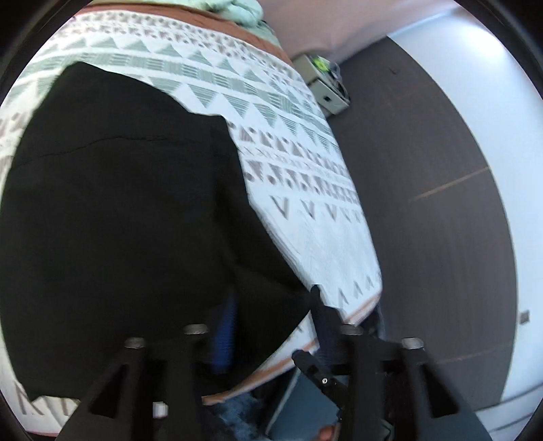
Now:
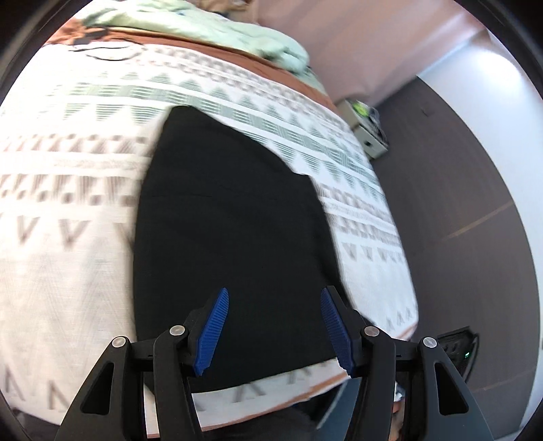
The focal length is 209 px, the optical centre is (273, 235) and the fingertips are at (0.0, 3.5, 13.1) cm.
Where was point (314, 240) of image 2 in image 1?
[217, 185]
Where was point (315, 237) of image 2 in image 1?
[220, 182]
